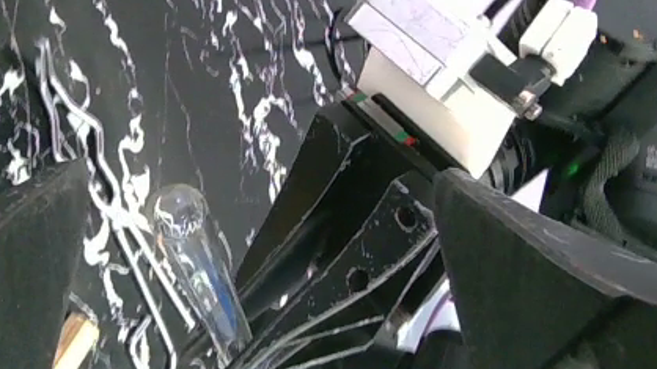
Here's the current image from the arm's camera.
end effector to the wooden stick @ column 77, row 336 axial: 3 centimetres
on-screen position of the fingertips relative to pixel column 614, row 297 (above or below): above
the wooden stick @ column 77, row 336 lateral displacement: 10 centimetres left
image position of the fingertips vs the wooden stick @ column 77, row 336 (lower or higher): higher
